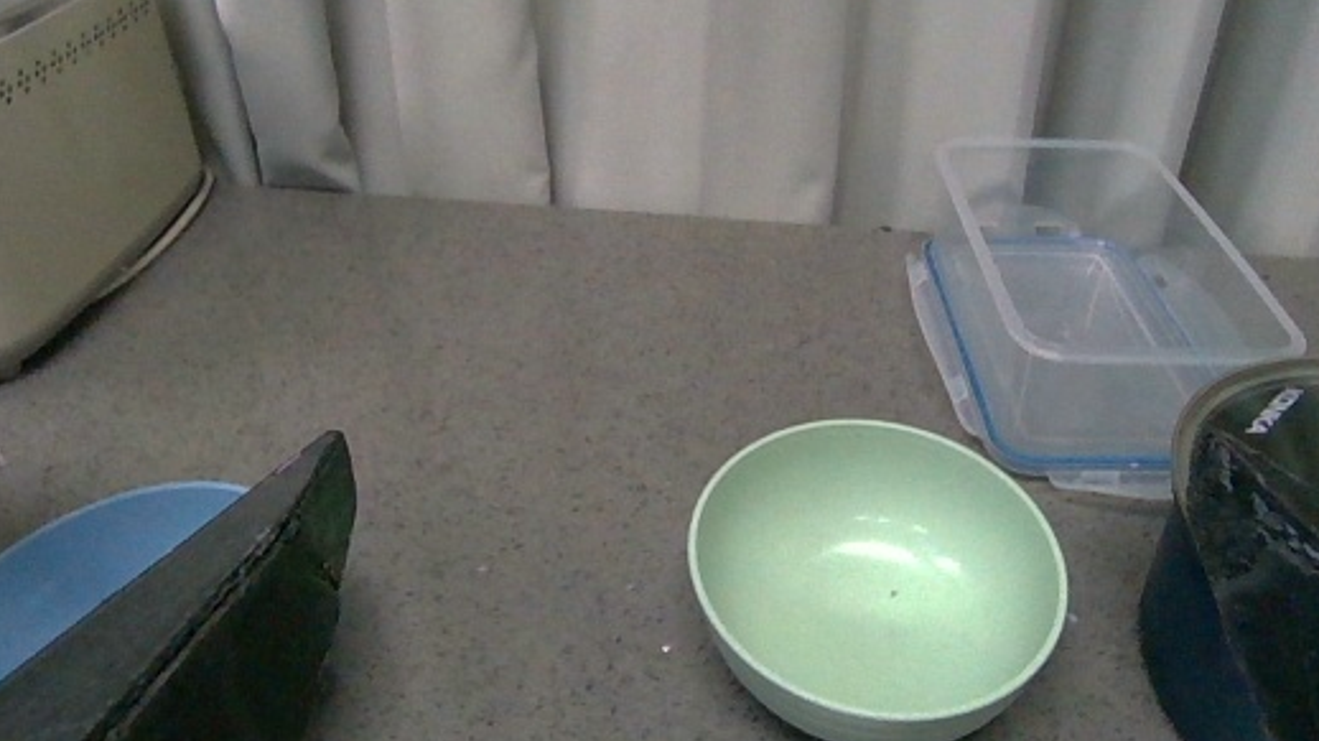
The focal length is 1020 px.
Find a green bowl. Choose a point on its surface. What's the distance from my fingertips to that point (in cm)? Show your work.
Where the fingertips would meet: at (747, 456), depth ≈ 10.0 cm
Green bowl: at (879, 579), depth ≈ 41.6 cm
Forward = object depth - fingertip depth = 41.6 - 10.0 = 31.6 cm
Right of the fingertips ≈ 7.9 cm
Down from the fingertips ≈ 12.2 cm
Distance = √(forward² + right² + down²) = √(31.6² + 7.9² + 12.2²) = 34.8 cm
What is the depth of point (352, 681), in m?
0.39
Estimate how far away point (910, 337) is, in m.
0.57
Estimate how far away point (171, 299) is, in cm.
62.3
